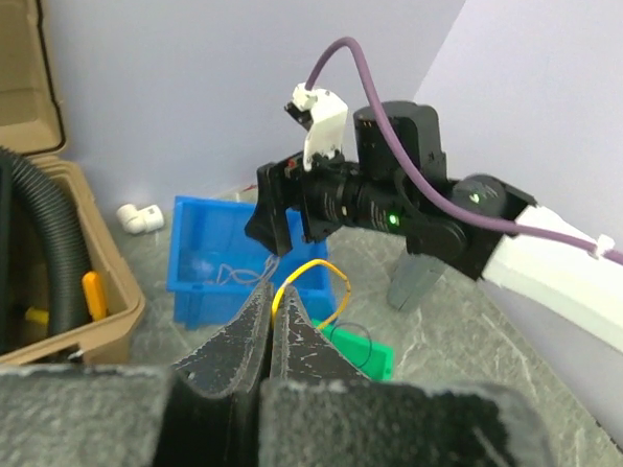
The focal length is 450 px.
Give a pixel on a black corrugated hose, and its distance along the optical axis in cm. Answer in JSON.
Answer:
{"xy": [54, 222], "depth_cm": 48.8}

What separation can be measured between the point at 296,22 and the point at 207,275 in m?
0.385

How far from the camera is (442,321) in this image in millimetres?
765

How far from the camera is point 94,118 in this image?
0.565 meters

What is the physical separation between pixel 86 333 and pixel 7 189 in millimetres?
159

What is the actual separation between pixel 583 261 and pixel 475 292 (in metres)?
0.519

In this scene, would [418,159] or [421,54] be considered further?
[421,54]

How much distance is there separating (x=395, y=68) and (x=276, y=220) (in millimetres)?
471

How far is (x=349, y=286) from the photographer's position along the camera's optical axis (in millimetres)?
747

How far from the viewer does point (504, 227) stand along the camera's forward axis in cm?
33.4

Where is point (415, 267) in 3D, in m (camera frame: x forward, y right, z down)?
(0.671, 0.153, 0.051)

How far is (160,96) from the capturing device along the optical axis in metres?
0.596

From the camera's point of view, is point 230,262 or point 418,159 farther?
point 230,262

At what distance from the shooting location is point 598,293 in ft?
1.042

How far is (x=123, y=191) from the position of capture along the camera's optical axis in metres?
0.685

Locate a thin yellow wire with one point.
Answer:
(316,279)

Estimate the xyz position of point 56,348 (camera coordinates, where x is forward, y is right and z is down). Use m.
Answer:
(0.397, -0.230, 0.104)

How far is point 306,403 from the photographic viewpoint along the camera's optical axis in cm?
3.3

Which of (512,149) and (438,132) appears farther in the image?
(512,149)
